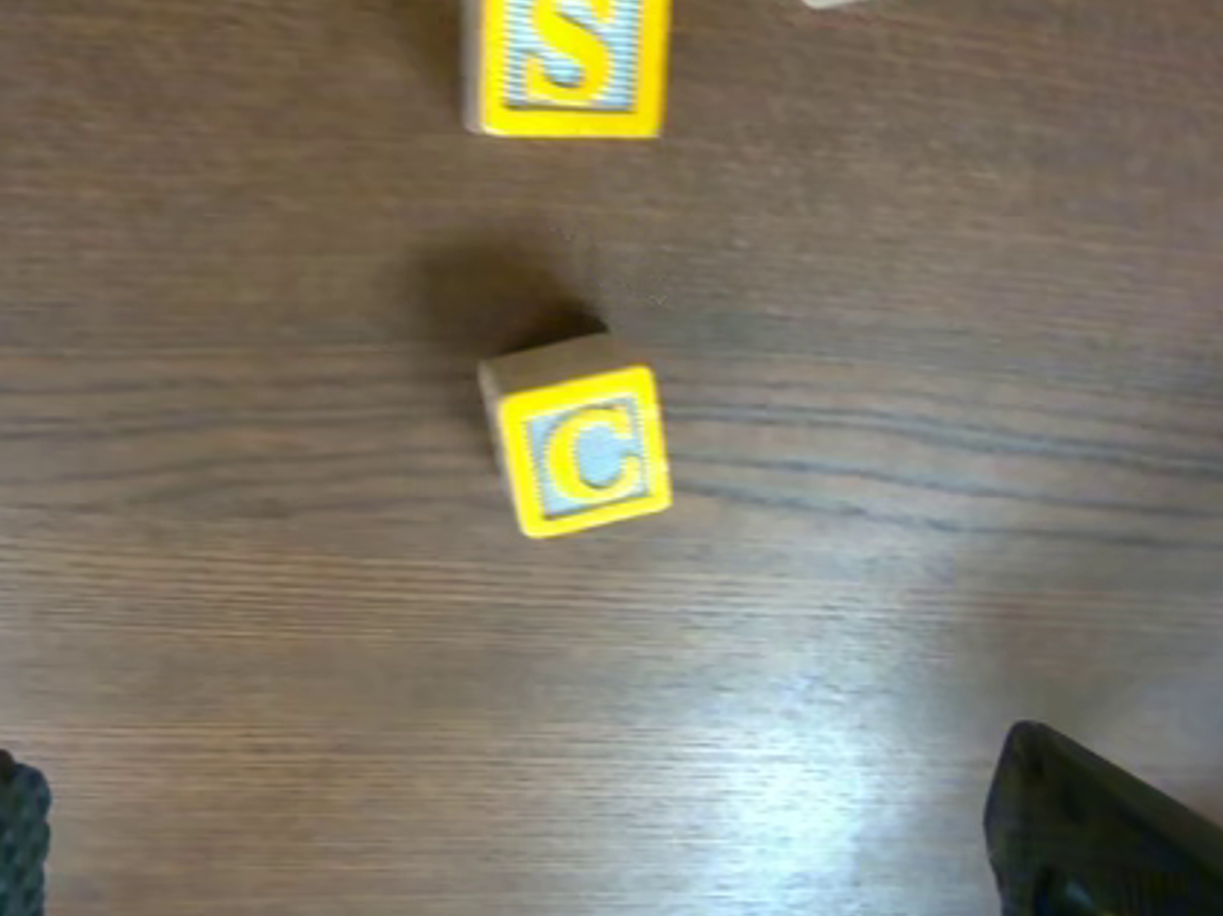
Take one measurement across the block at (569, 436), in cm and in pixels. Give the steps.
Physical span ≈ 3.2 cm
Opposite edges: (498, 455), (659, 414)
Span in pixels = √((659 - 498)² + (455 - 414)²) = 166 px
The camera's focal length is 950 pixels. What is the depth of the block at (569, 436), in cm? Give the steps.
Distance from the camera = focal length · physical span / span in pixels = 950 · 3.2 / 166 = 18.3 cm
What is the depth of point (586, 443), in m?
0.180
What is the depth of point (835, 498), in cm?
22.6
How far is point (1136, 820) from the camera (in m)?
0.075
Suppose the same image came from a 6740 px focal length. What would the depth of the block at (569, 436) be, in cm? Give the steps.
Distance from the camera = focal length · physical span / span in pixels = 6740 · 3.2 / 166 = 129.9 cm
